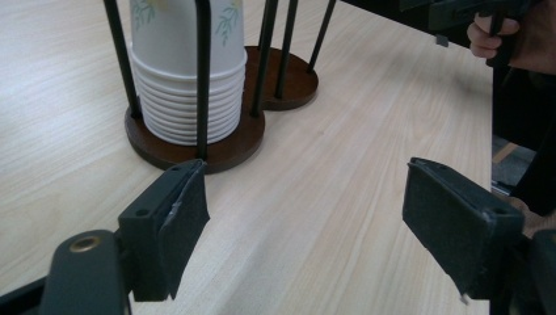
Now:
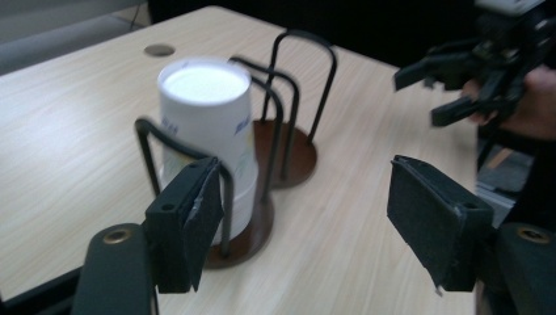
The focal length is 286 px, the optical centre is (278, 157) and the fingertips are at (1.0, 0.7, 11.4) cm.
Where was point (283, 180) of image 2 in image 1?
[278, 98]
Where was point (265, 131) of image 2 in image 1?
[260, 56]
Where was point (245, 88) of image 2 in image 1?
out of view
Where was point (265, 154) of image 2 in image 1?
[253, 73]
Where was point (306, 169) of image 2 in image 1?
[304, 93]
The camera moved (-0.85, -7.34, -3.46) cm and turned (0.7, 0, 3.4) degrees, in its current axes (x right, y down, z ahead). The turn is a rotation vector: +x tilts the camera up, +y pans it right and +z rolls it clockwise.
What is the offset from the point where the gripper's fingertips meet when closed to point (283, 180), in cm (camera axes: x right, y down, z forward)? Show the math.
Match in image 1: (278, 98)
Lens distortion: small
With the camera's turn undone = (278, 98) rotated by (-0.7, 0, -3.4) degrees = (275, 102)
Disparity in y = 102 - 180 = -78 px
Pixels from centre = 102 - 157 = -55 px
Depth = (focal length * move down - pixels from centre * move ahead) / disparity = (286 * (-7.34) - (-55) * (-3.46)) / (-78) = (-2099.24 - 190.3) / (-78) = -2289.54 / (-78) = 29.4 cm
Right of the camera = (x - centre x) * depth / focal length = (283 - 278) * 29.4 / 286 = 0.5 cm
Down from the camera = (y - centre y) * depth / focal length = (180 - 157) * 29.4 / 286 = 2.4 cm
Offset = (right, down, depth) - fingertips = (0.5, 2.4, 29.4) - (1.0, 0.7, 11.4) = (-0.5, 1.7, 18.0) cm
Would closing now pinch that exact spot? no
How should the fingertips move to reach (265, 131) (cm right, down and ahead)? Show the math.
Match in image 1: (260, 56)
Lens distortion: small
With the camera's turn undone = (260, 56) rotated by (-0.7, 0, -3.4) degrees = (254, 61)
Disparity in y = 61 - 131 = -70 px
Pixels from centre = 61 - 157 = -96 px
Depth = (focal length * move down - pixels from centre * move ahead) / disparity = (286 * (-7.34) - (-96) * (-3.46)) / (-70) = (-2099.24 - 332.16) / (-70) = -2431.4 / (-70) = 34.7 cm
Right of the camera = (x - centre x) * depth / focal length = (265 - 278) * 34.7 / 286 = -1.6 cm
Down from the camera = (y - centre y) * depth / focal length = (131 - 157) * 34.7 / 286 = -3.2 cm
Offset = (right, down, depth) - fingertips = (-1.6, -3.2, 34.7) - (1.0, 0.7, 11.4) = (-2.6, -3.9, 23.3) cm
Would closing now pinch that exact spot? no
